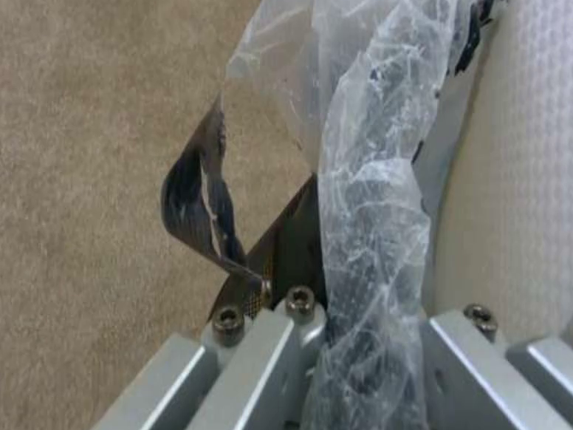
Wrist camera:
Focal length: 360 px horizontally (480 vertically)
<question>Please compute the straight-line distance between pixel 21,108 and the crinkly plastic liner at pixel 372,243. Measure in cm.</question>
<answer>Around 52.7cm</answer>
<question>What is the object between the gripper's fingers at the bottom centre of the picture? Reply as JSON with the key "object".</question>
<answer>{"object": "crumpled clear plastic"}</answer>
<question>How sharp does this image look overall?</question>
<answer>Somewhat soft and low-resolution</answer>
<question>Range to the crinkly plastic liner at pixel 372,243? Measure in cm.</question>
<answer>Around 10.0cm</answer>
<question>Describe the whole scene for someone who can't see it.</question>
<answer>Grey metal gripper fingers with round bolts reach in from the bottom edge, with crumpled, see-through plastic running up between them. A torn, curled black strip hangs beside the plastic over a plain tan-brown surface. A pale, textured surface fills the right side.</answer>
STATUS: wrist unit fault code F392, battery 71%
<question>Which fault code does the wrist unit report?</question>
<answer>F392</answer>
